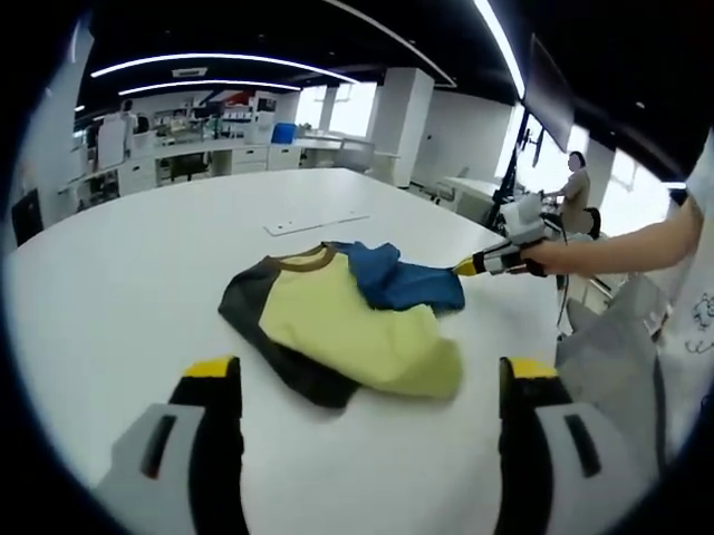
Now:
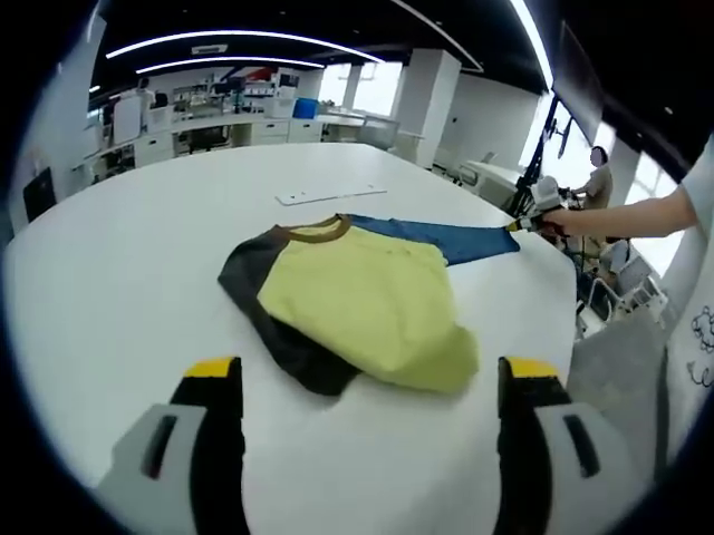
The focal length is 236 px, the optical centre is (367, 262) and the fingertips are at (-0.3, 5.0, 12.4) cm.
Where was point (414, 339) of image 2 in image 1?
[404, 353]
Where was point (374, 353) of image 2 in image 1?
[370, 368]
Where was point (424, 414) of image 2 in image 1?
[420, 418]
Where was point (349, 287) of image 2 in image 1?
[341, 311]
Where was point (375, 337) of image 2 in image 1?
[369, 354]
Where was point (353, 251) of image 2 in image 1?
[340, 277]
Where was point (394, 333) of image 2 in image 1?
[385, 350]
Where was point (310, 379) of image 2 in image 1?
[317, 395]
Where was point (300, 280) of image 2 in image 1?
[296, 307]
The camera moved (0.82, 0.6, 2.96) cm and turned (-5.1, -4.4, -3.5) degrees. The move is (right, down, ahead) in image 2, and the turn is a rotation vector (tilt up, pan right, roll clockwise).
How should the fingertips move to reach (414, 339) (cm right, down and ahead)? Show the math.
In image 1: (404, 353)
Lens distortion: small
Without the rotation = (404, 353) rotated by (5.1, 4.4, 3.5) degrees = (416, 333)
Shift in y = 333 - 339 = -6 px, too small to triangulate
Depth by eye ≈ 20.3 cm
Right of the camera ≈ 4.2 cm
Down from the camera ≈ 7.0 cm
Offset = (right, down, depth) - fingertips = (4.2, 7.0, 20.3) - (-0.3, 5.0, 12.4) = (4.5, 2.0, 7.9) cm
Between the fingers? no
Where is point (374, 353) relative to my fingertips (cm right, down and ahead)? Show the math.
In image 1: (370, 368)
Lens distortion: small
Without the rotation = (370, 368) rotated by (5.1, 4.4, 3.5) degrees = (382, 344)
Shift in y = 344 - 353 = -9 px, too small to triangulate
Depth by eye ≈ 19.8 cm
Right of the camera ≈ 0.6 cm
Down from the camera ≈ 8.1 cm
Offset = (right, down, depth) - fingertips = (0.6, 8.1, 19.8) - (-0.3, 5.0, 12.4) = (0.9, 3.1, 7.4) cm
Between the fingers? no
